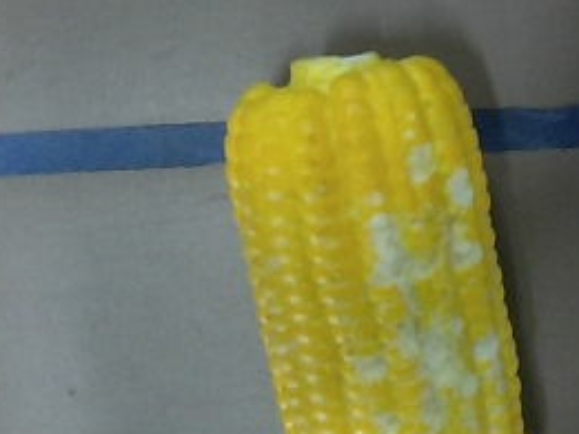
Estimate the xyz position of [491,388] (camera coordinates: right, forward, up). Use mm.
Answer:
(40, 201, -34)

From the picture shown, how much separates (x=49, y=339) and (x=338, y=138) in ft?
0.32

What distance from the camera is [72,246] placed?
0.24 meters

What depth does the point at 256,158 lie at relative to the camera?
0.648ft

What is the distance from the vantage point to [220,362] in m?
0.25

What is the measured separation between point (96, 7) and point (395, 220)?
0.295ft

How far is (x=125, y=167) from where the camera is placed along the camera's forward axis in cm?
24.0

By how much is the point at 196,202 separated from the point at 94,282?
31 mm

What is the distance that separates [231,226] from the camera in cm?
24.0

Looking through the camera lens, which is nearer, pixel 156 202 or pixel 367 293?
pixel 367 293

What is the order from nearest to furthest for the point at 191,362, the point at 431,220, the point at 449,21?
the point at 431,220 < the point at 449,21 < the point at 191,362

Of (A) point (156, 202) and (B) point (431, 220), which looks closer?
(B) point (431, 220)

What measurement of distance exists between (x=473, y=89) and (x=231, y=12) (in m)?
0.06

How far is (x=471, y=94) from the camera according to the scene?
228mm

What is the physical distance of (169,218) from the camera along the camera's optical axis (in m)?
0.24

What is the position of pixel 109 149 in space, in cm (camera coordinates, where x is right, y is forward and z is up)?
(-4.1, 24.0, 1.5)

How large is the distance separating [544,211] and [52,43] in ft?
0.39

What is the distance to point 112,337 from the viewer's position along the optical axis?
0.25 meters

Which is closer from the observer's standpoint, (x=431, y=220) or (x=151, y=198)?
(x=431, y=220)

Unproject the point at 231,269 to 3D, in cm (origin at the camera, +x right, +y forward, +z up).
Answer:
(-1.3, 24.2, -1.2)

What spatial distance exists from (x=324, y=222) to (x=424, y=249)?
0.02m

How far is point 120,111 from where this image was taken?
0.781ft

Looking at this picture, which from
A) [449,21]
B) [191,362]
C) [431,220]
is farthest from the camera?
[191,362]
